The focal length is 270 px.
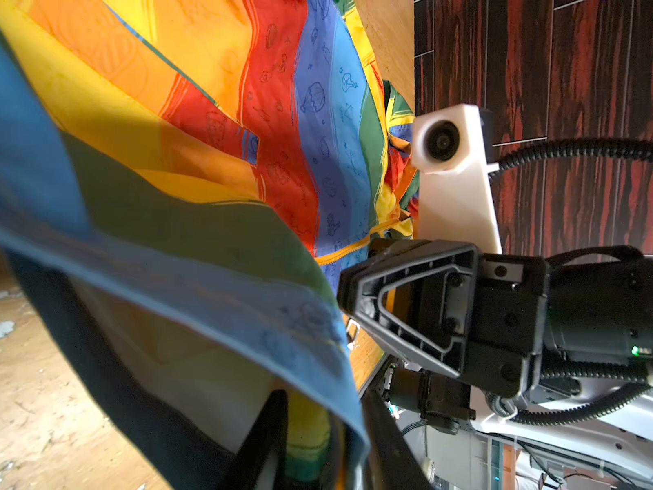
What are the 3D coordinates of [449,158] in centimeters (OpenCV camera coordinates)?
(7.0, -4.6, 16.0)

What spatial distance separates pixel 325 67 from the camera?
0.807 feet

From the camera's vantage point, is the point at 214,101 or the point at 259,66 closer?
the point at 214,101

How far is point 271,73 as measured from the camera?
0.200 m

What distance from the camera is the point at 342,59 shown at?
260 millimetres

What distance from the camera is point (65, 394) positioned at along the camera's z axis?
12.8 centimetres

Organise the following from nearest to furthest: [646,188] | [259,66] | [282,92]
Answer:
[259,66] → [282,92] → [646,188]

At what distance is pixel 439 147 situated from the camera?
16.2 cm

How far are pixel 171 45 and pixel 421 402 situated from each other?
20.33 inches

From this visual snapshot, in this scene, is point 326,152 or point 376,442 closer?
point 376,442

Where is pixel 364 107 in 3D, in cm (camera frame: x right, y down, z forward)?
(4.2, -14.0, 30.3)

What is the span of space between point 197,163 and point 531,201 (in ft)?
2.265

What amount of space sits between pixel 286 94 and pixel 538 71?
0.629m

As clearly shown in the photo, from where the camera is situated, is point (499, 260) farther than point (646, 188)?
No

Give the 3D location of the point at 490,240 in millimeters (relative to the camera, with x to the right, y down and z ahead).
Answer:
(96, -2, 162)

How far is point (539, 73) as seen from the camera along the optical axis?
1.890ft

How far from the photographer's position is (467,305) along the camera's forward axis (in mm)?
142

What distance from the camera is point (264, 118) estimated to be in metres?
0.208

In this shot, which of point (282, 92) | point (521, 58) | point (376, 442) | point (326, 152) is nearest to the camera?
point (376, 442)

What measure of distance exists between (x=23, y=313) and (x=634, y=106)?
843 mm

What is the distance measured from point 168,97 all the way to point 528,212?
0.708m

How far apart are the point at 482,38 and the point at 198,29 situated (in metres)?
0.705

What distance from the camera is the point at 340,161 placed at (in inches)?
10.95
